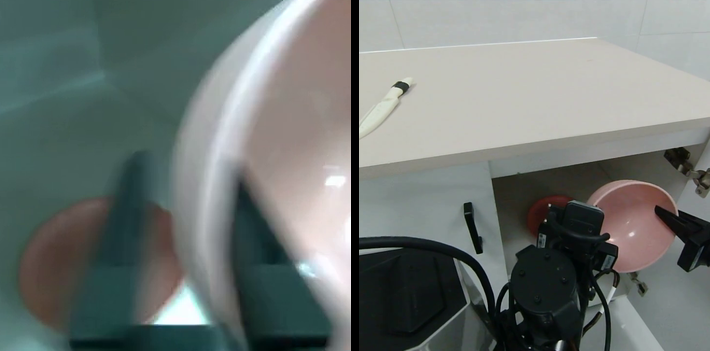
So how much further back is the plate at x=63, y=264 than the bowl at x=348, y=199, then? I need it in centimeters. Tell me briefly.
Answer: That's about 18.5cm.
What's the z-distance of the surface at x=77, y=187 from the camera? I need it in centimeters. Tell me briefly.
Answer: Depth: 45.8cm.
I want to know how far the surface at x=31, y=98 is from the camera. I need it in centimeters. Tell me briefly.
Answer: Estimated at 59.8cm.
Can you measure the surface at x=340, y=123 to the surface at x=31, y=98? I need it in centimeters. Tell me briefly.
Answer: Somewhere around 55.2cm.
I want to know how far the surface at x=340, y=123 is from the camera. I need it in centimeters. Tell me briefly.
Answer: Close to 15.8cm.
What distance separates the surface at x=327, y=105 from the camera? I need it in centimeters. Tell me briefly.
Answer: Its depth is about 15.3cm.
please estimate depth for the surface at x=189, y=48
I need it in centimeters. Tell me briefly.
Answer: Roughly 44.1cm.
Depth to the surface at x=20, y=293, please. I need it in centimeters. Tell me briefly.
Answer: 33.4cm or so.
